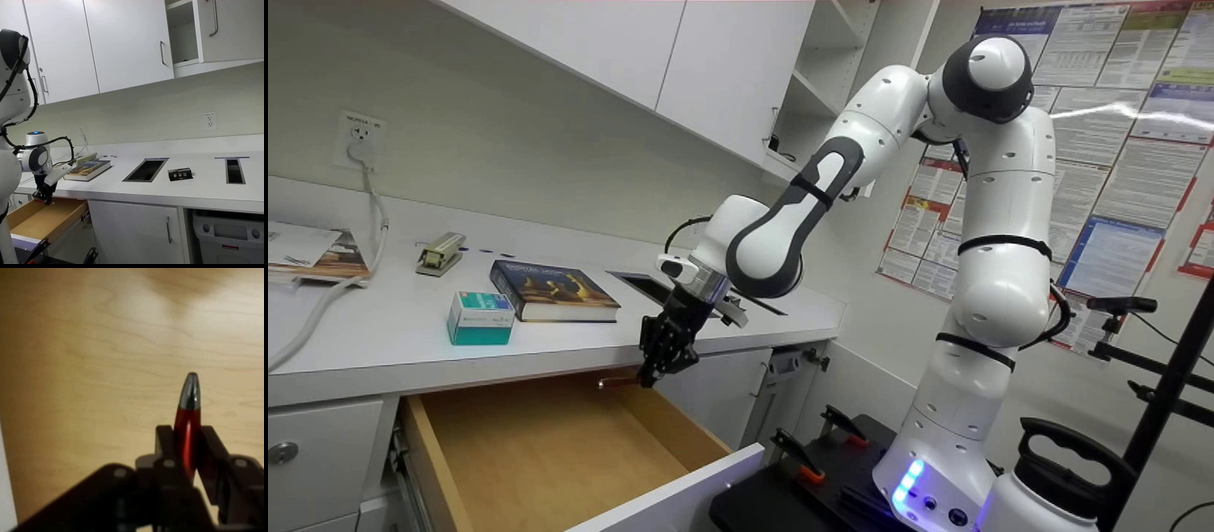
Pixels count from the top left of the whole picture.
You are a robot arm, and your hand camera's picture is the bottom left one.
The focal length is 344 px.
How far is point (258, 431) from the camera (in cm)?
33.7
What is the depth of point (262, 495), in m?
0.10
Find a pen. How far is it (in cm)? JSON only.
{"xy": [188, 421], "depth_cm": 15.8}
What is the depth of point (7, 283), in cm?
28.8
